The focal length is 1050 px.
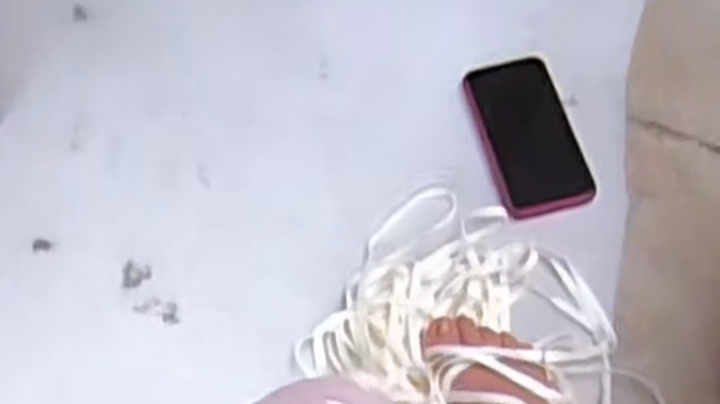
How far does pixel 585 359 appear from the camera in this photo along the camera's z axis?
82.5 cm

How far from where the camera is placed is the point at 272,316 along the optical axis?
34.73 inches

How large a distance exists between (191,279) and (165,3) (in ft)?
1.095

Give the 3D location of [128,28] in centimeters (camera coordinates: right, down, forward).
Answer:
(-23.7, -17.8, 107.9)

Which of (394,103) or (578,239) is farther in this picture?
(394,103)

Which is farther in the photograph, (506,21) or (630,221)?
(506,21)

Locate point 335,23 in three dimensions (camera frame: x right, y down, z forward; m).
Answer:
(-0.025, -0.179, 1.054)

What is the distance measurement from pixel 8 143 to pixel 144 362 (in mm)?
270

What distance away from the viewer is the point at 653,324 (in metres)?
0.856

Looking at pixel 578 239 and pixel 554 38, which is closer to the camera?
pixel 578 239

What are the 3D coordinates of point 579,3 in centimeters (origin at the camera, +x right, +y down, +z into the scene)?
(21.4, -19.3, 102.0)

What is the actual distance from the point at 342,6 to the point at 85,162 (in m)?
0.299

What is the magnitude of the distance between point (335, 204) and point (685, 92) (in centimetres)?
34.6

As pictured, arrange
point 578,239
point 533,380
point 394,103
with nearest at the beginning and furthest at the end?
point 533,380
point 578,239
point 394,103

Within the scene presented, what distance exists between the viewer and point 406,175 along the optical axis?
0.938 meters

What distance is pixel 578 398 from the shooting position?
0.825 metres

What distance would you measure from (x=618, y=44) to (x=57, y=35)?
56.0cm

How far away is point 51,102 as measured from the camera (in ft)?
3.349

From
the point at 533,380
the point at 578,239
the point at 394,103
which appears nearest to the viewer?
the point at 533,380

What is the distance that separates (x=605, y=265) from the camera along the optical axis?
0.880 metres

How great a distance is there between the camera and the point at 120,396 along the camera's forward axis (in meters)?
0.864

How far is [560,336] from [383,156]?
0.766 ft

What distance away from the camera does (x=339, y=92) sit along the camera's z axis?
100.1cm
